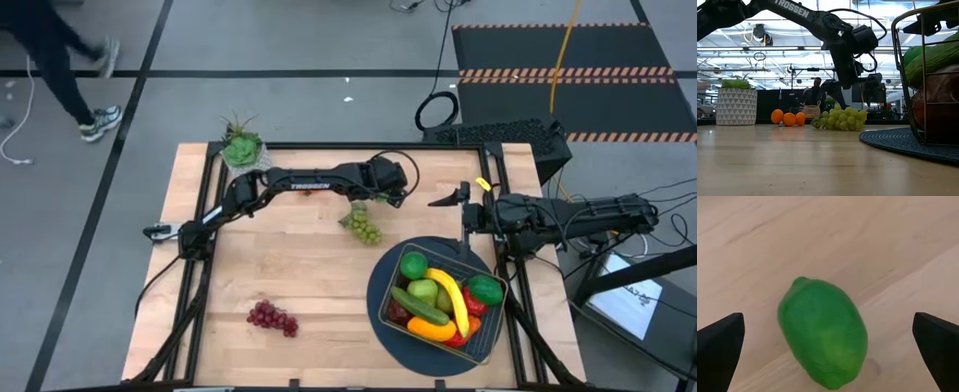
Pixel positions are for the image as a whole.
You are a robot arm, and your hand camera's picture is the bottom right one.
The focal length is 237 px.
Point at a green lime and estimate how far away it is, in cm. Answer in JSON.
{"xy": [822, 331], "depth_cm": 12.0}
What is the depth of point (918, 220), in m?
0.184
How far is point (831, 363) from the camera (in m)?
0.121
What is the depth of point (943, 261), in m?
0.174
